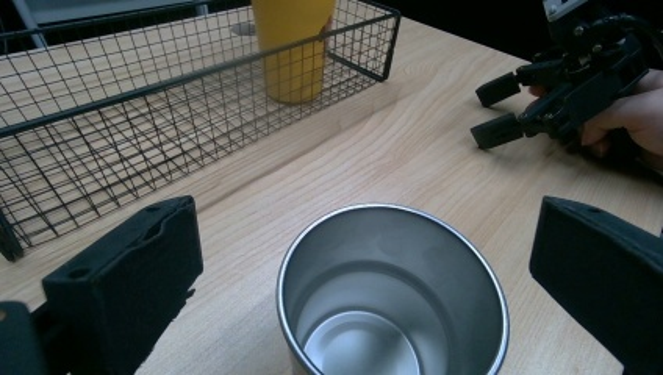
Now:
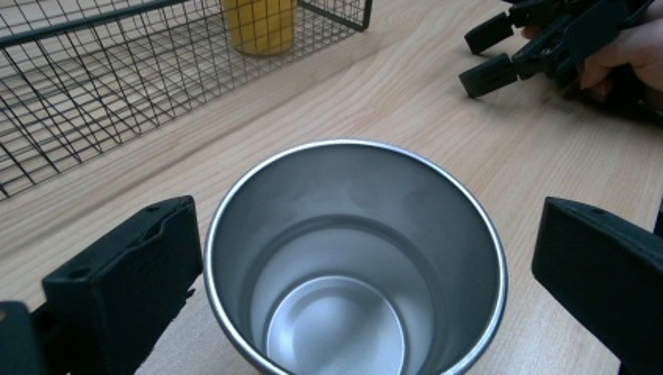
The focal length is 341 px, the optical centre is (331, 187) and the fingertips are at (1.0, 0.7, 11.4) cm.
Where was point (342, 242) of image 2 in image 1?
[370, 283]
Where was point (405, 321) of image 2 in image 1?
[421, 356]
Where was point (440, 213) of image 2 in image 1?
[454, 266]
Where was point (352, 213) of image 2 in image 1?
[380, 259]
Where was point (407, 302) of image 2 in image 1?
[423, 339]
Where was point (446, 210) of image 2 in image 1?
[459, 264]
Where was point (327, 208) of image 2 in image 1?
[360, 255]
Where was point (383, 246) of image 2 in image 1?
[405, 289]
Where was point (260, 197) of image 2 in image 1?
[310, 247]
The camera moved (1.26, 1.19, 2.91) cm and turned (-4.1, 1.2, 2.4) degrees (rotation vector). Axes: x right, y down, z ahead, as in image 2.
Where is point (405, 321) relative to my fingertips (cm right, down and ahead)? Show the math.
Same point in image 1: (421, 356)
Lens distortion: small
Corrected for the turn = (421, 356) rotated by (4.1, -1.2, -2.4) degrees = (417, 322)
Parallax in x = 417 - 405 = 12 px
Pixels from centre = 417 - 331 = 86 px
Depth = (focal length * move right - pixels from centre * move ahead) / parallax = (341 * 1.26 - 86 * 2.91) / 12 = (429.66 - 250.26) / 12 = 179.4 / 12 = 15.0 cm
Right of the camera = (x - centre x) * depth / focal length = (405 - 331) * 15.0 / 341 = 3.3 cm
Down from the camera = (y - centre y) * depth / focal length = (321 - 187) * 15.0 / 341 = 5.9 cm
Offset = (right, down, depth) - fingertips = (3.3, 5.9, 15.0) - (1.0, 0.7, 11.4) = (2.3, 5.2, 3.6) cm
Between the fingers? no
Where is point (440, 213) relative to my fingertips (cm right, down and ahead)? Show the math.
Same point in image 1: (454, 266)
Lens distortion: small
Corrected for the turn = (454, 266) rotated by (4.1, -1.2, -2.4) degrees = (447, 235)
Parallax in y = 235 - 213 = 22 px
Pixels from centre = 235 - 187 = 48 px
Depth = (focal length * move down - pixels from centre * move ahead) / parallax = (341 * 1.19 - 48 * 2.91) / 22 = (405.79 - 139.68) / 22 = 266.11 / 22 = 12.1 cm
Right of the camera = (x - centre x) * depth / focal length = (440 - 331) * 12.1 / 341 = 3.9 cm
Down from the camera = (y - centre y) * depth / focal length = (213 - 187) * 12.1 / 341 = 0.9 cm
Offset = (right, down, depth) - fingertips = (3.9, 0.9, 12.1) - (1.0, 0.7, 11.4) = (2.9, 0.2, 0.7) cm
Between the fingers? maybe
